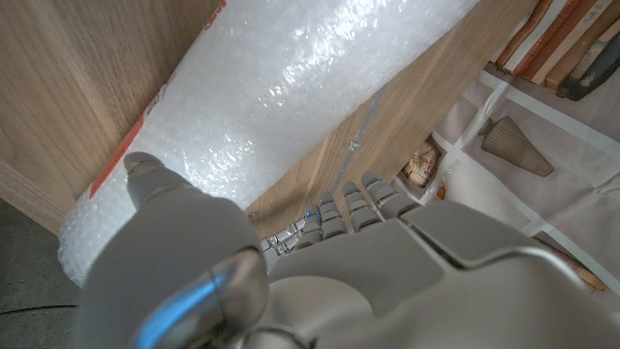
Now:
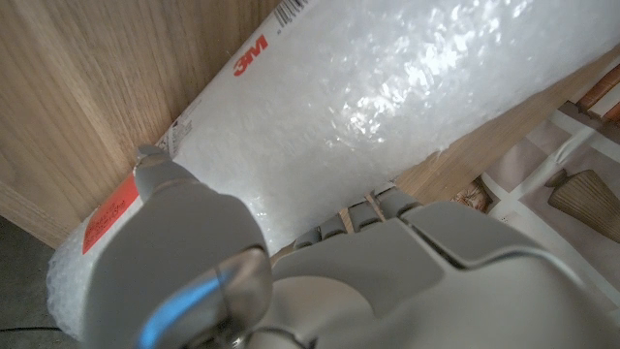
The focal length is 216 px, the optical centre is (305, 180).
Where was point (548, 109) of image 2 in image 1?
[475, 69]
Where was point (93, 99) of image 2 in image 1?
[87, 73]
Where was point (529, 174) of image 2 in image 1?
[466, 127]
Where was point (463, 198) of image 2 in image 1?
[420, 156]
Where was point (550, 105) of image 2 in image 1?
[476, 65]
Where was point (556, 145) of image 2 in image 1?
[484, 100]
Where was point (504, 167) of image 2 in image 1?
[448, 123]
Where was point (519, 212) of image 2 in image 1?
[461, 160]
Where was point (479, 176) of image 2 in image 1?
[430, 135]
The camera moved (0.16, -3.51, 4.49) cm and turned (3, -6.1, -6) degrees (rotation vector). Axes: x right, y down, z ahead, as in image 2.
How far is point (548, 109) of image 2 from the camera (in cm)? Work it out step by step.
Same point in image 1: (475, 69)
Lens distortion: small, but non-square pixels can throw off triangulation
Depth by eye ≈ 35.7 cm
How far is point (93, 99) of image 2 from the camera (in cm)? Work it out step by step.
Same point in image 1: (87, 73)
Lens distortion: small, but non-square pixels can throw off triangulation
Depth by eye ≈ 15.4 cm
